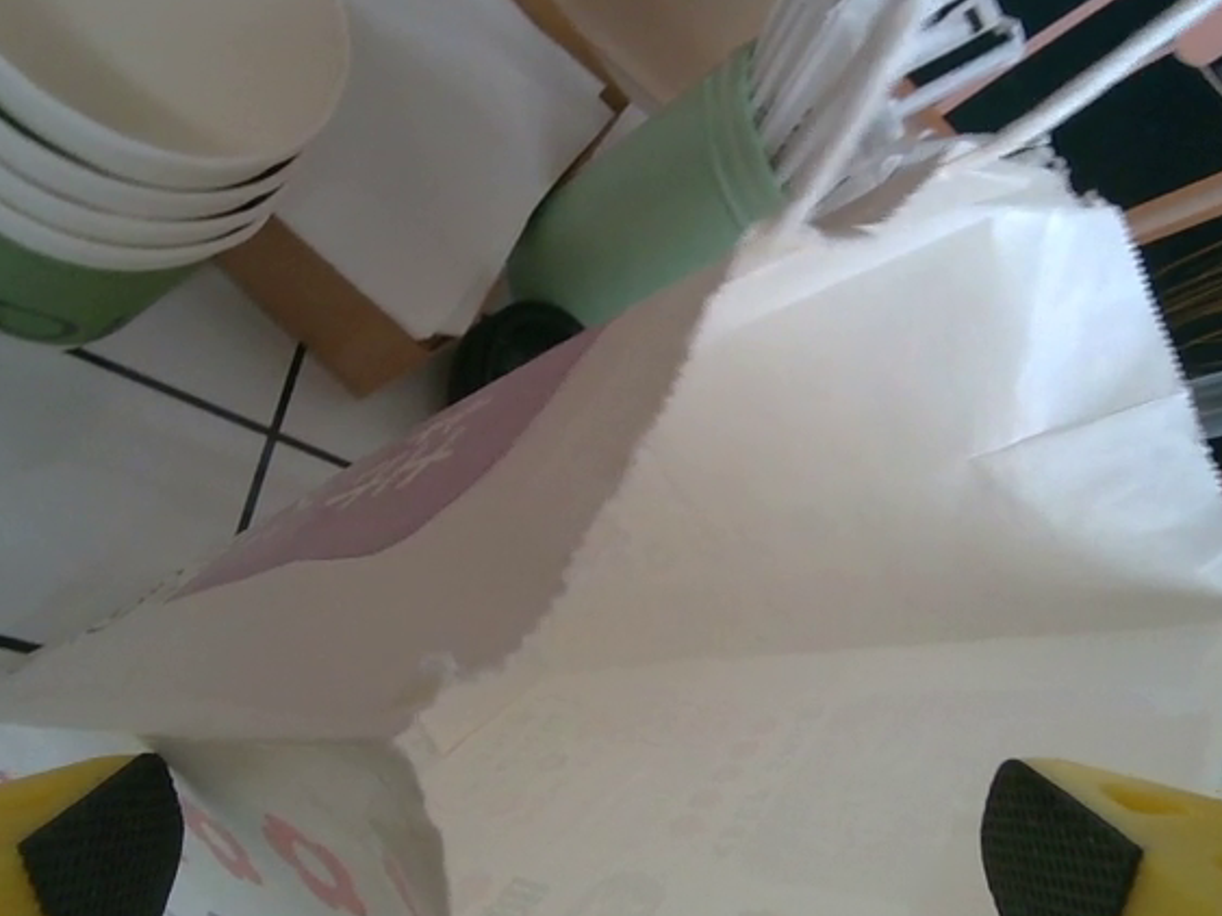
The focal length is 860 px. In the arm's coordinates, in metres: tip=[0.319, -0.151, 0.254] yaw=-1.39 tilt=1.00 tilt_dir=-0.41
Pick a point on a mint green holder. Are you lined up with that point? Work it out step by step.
Mint green holder: pixel (663, 202)
Spot straight below the gripper: (70, 770)
Error right in the image ≈ 0.160 m
Error up in the image ≈ 0.225 m
Image right, in the arm's axes = (cos(yaw), sin(yaw)) = (cos(-1.39), sin(-1.39)) = (0.180, -0.984)
Image up, in the arm's axes = (-sin(yaw), cos(yaw)) = (0.984, 0.180)
Move = error right · image right + error up · image up = 0.160 · (0.180, -0.984) + 0.225 · (0.984, 0.180) = (0.250, -0.117) m
Target = tip + move = (0.319, -0.151) + (0.250, -0.117) = (0.569, -0.268) m
Distance to move = √(0.250² + (-0.117)²) = 0.276 m
Lined up (within 0.02 m)? 0.276 ≥ 0.02, so no
